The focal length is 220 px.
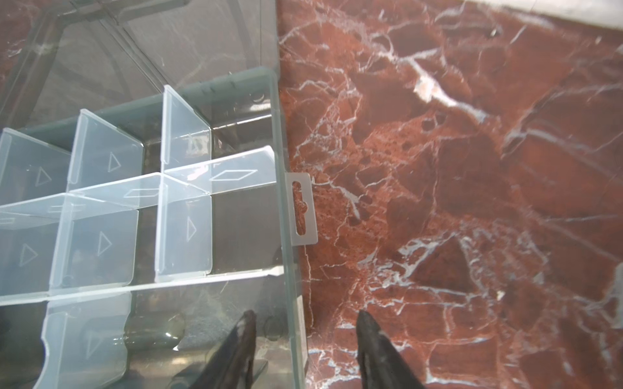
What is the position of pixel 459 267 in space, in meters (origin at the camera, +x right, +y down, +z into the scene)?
(0.118, 0.051, 0.166)

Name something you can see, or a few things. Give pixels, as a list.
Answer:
- clear plastic dividers [185,222]

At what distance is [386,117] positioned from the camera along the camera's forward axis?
0.199 m

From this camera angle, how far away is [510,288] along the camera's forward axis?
0.158m

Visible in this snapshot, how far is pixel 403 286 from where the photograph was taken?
0.550ft

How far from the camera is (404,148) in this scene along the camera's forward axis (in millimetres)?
191

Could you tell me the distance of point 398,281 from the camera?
16.9 centimetres

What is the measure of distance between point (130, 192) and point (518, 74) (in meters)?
0.342

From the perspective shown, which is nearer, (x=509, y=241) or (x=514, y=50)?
(x=509, y=241)

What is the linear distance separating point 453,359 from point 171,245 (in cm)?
20.9

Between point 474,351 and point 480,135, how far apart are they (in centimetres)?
15.6

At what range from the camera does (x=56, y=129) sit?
7.47 inches

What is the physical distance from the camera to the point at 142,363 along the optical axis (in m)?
0.180

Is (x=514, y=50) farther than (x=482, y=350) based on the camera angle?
Yes

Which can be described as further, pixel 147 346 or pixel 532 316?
pixel 147 346

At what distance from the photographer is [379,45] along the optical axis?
8.50 inches

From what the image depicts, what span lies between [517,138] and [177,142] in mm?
275

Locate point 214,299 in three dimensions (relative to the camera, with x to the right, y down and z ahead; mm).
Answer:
(-73, 80, 181)
